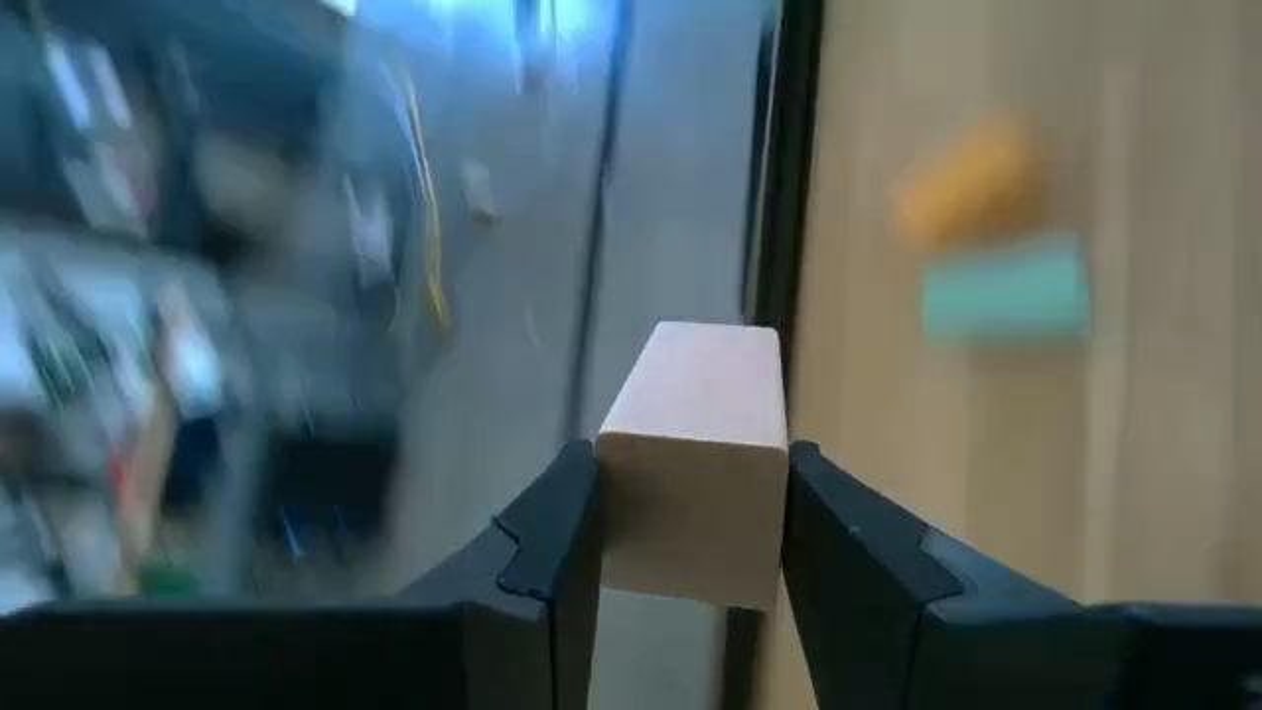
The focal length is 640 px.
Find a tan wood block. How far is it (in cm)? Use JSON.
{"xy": [691, 458], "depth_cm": 9.3}
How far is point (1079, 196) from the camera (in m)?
0.29
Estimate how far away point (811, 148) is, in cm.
40.1
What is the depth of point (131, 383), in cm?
173.3
